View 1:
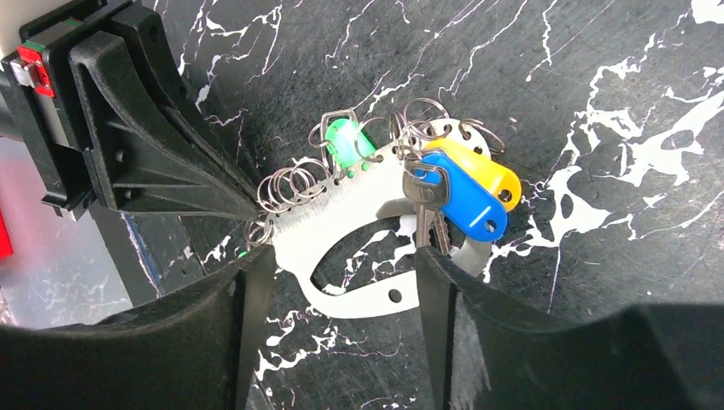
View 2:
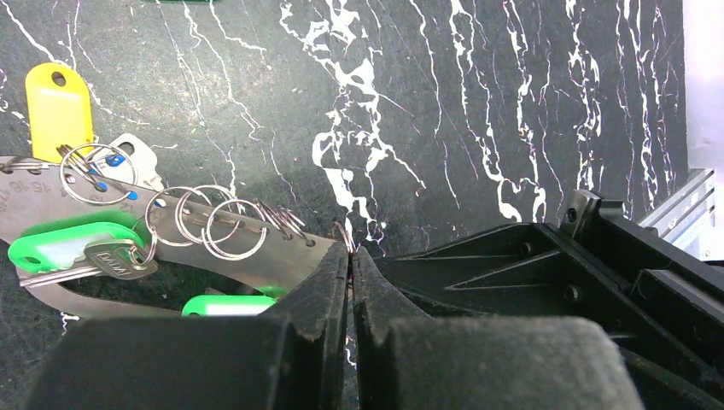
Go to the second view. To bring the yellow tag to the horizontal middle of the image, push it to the right.
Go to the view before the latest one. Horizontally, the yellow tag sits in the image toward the right.
